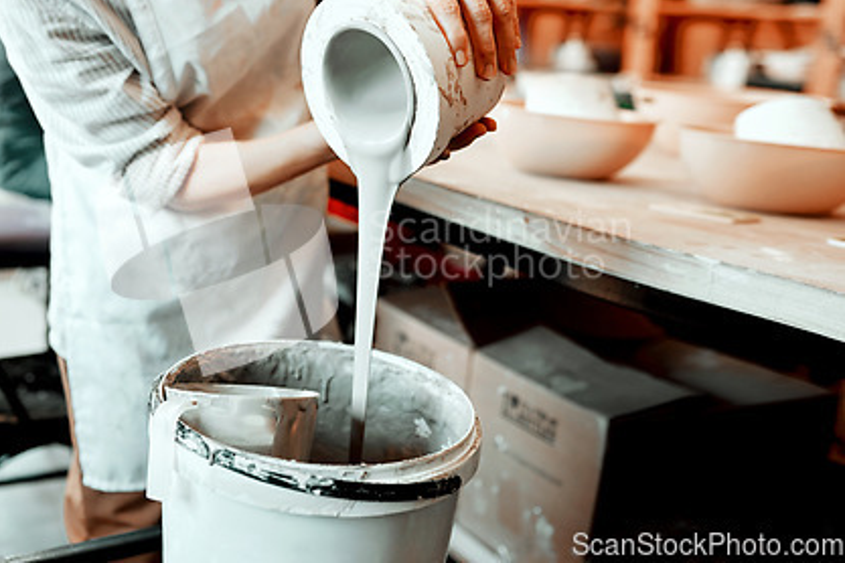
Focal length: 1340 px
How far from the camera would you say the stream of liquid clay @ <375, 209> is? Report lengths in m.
1.40 m

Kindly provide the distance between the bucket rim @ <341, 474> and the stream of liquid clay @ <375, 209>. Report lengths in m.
0.32 m

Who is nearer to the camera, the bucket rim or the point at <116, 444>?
the bucket rim

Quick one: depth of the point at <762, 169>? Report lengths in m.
1.82 m

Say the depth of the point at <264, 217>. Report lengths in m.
1.80 m

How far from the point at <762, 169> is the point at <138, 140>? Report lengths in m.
0.84 m

